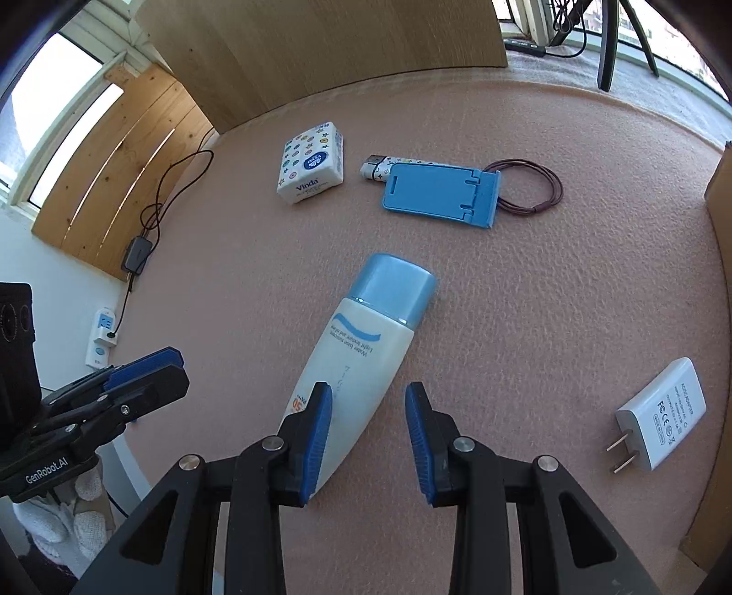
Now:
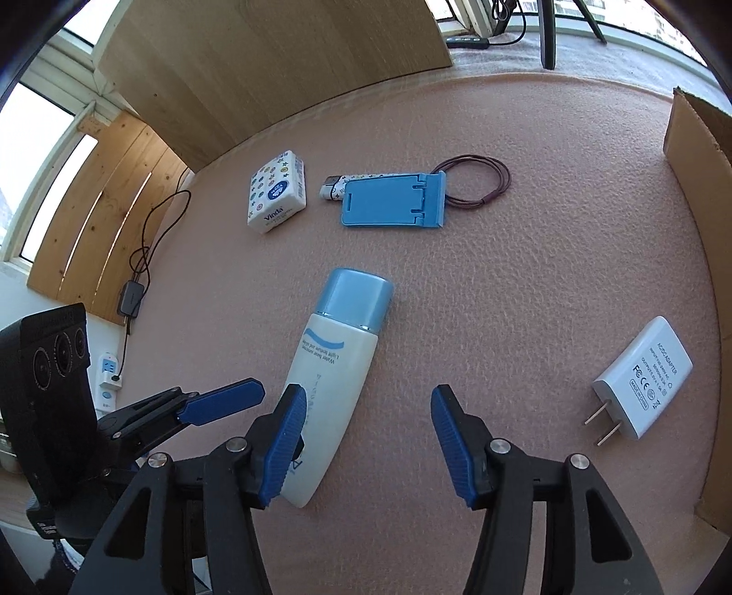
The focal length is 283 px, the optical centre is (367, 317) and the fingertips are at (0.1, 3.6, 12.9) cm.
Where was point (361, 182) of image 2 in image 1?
[408, 166]
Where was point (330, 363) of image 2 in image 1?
[362, 355]
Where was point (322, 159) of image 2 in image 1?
[363, 137]
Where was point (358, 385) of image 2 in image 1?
[387, 382]
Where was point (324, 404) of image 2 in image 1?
[349, 398]
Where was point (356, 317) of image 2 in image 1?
[394, 309]
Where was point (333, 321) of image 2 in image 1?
[370, 310]
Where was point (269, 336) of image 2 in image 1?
[287, 314]
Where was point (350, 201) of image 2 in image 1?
[394, 184]
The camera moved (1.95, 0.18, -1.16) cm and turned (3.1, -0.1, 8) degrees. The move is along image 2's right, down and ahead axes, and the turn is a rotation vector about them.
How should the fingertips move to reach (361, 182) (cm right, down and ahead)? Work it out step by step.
Same point in image 1: (408, 166)
Lens distortion: too large to triangulate
Depth by eye ≈ 18.6 cm
Right of the camera ≈ -0.4 cm
Down from the camera ≈ -9.7 cm
From the fingertips = (right, down, depth) − fingertips = (-0.4, -9.7, 18.6) − (0.1, 3.6, 12.9) = (-0.5, -13.3, 5.7) cm
Would the fingertips close on that exact spot? no
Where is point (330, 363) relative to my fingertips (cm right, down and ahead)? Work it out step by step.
Same point in image 1: (362, 355)
Lens distortion: small
With the camera's turn undone = (362, 355) rotated by (-3.1, 0.1, -8) degrees = (369, 371)
Shift in x = 369 − 330 = 39 px
Pixels from centre = 369 − 367 = 2 px
Depth = (focal length × move right − pixels from centre × move ahead) / shift = (283 × 1.95 − 2 × (-1.16)) / 39 = (551.85 − (-2.32)) / 39 = 554.17 / 39 = 14.2 cm
Right of the camera = (x − centre x) × depth / focal length = (330 − 367) × 14.2 / 283 = -1.9 cm
Down from the camera = (y − centre y) × depth / focal length = (363 − 317) × 14.2 / 283 = 2.3 cm
From the fingertips = (right, down, depth) − fingertips = (-1.9, 2.3, 14.2) − (0.1, 3.6, 12.9) = (-2.0, -1.3, 1.3) cm
Would the fingertips close on that exact spot? no
